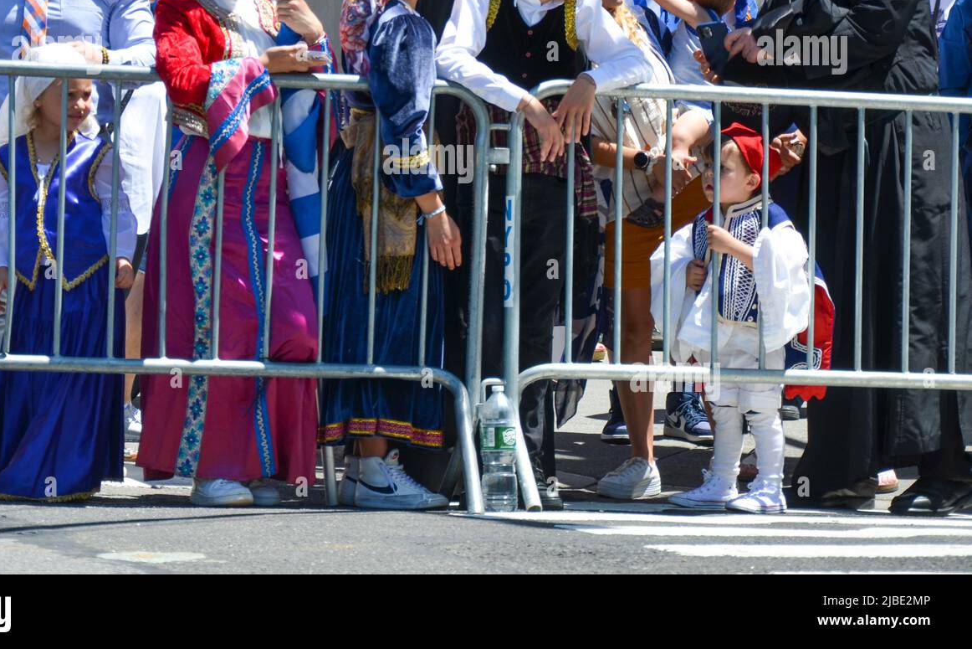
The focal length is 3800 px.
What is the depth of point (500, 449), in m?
11.797
